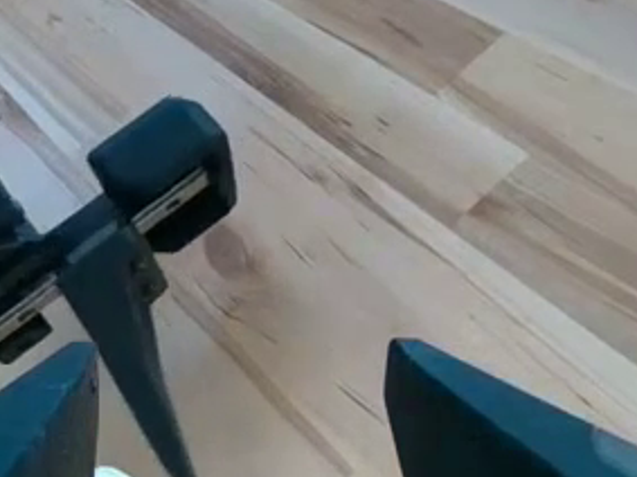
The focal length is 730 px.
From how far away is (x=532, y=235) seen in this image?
0.283 m

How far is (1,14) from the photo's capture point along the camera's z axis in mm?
431

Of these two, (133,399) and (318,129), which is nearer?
(133,399)

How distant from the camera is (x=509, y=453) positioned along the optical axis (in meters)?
0.079

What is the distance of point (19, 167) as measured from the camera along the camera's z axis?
0.359m

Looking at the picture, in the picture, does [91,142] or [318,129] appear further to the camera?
[91,142]

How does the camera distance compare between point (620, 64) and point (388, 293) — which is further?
point (620, 64)

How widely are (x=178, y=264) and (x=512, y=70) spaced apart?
161 millimetres

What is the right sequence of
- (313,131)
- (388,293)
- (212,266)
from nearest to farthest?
(388,293) → (212,266) → (313,131)

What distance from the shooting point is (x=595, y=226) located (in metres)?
0.280

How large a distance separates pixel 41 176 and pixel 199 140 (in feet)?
0.571

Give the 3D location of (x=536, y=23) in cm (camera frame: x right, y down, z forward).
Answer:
(9.1, -9.2, 33.3)

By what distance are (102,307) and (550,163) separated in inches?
7.14

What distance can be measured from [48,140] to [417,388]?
31.5 centimetres

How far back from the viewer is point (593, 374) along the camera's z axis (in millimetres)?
253

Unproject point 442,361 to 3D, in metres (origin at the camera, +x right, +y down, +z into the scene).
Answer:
(0.016, 0.016, 0.102)

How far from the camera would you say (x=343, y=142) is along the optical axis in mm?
322

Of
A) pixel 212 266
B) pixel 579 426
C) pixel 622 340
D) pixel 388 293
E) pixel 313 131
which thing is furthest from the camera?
pixel 313 131

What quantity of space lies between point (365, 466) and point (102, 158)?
0.134 meters

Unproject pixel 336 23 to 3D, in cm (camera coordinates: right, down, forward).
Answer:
(0.7, -10.4, 36.0)

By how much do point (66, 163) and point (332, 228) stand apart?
5.70 inches

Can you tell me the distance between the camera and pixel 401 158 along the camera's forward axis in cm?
31.1

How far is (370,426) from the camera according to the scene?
256 millimetres
